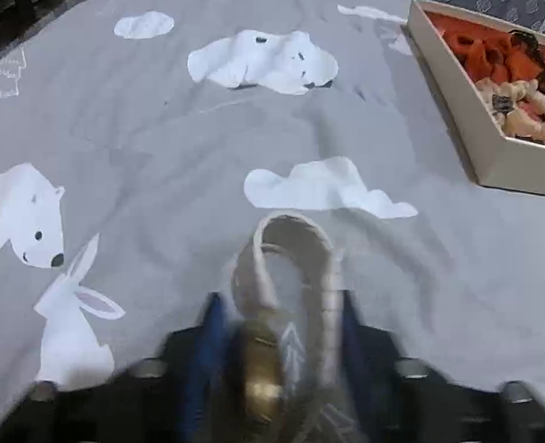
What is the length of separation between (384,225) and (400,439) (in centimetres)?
10.5

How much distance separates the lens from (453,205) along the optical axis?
0.167 m

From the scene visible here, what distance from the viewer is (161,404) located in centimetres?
7.2

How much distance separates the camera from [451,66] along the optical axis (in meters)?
0.211

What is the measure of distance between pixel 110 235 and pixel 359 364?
0.379 ft

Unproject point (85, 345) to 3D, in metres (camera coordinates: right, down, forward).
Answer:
(-0.070, 0.047, 0.117)

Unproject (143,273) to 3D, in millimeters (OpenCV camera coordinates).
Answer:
(-52, 21, 138)

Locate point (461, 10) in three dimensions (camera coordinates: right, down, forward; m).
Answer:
(0.197, -0.218, 0.295)

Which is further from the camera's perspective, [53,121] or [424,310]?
[53,121]

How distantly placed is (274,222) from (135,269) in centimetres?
6.0

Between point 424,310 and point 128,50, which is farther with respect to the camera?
point 128,50

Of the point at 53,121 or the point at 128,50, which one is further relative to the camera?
the point at 128,50

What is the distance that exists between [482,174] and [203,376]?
0.171 meters

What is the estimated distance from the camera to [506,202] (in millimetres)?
170

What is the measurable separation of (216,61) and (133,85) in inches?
2.47

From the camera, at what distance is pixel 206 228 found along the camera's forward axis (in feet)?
0.504

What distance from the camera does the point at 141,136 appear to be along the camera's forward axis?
19.0cm

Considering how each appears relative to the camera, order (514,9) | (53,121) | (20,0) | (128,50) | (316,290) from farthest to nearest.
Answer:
(514,9), (20,0), (128,50), (53,121), (316,290)

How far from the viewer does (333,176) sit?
0.573 feet

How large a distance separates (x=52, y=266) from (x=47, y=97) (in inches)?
5.92

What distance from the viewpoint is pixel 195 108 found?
0.679 feet

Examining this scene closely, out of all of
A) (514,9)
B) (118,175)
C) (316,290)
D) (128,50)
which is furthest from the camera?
(514,9)

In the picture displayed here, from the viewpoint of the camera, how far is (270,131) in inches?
7.68
